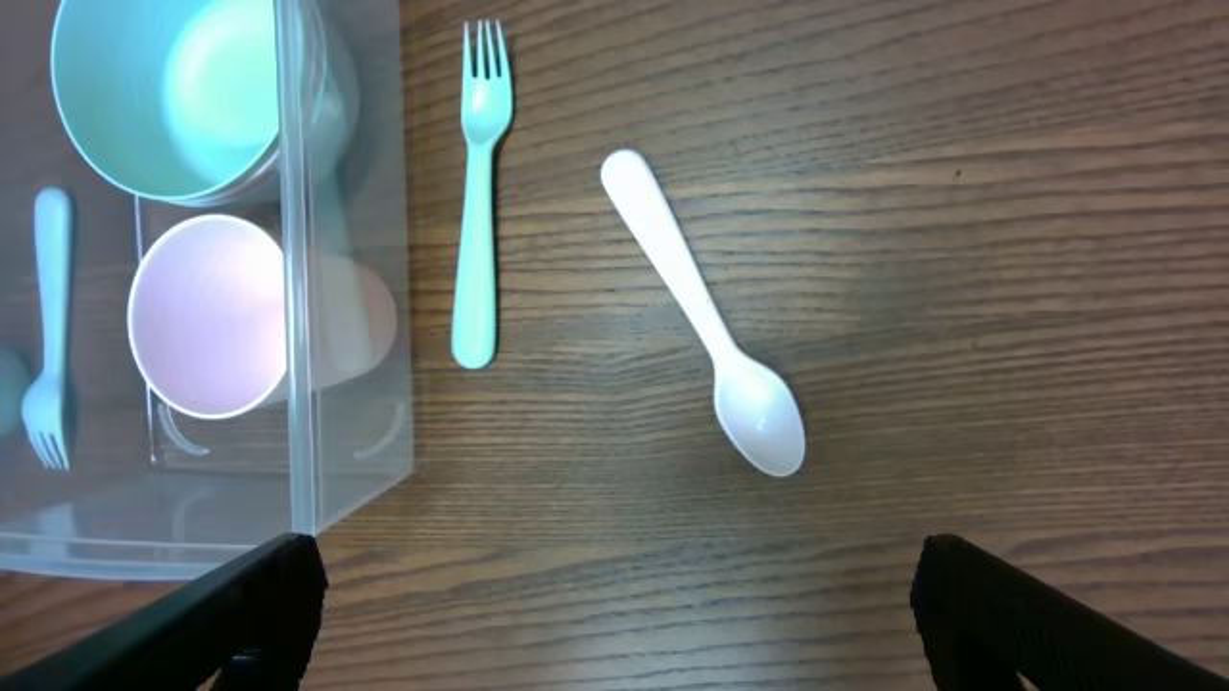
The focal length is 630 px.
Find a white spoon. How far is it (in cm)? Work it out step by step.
Position in the image: (753, 400)
Opposite edges: (626, 151), (789, 475)
Apparent size = sqrt((789 - 626)**2 + (475 - 151)**2) = 363 px
Actual size ~ 15.9 cm
Distance from the camera = focal length * actual size / apparent size = 630 * 15.9 / 363 = 27.6 cm
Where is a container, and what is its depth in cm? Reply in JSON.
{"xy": [181, 488], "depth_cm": 32.9}
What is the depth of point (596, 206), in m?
0.289
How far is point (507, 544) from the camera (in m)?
0.303
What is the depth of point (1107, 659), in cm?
5.9
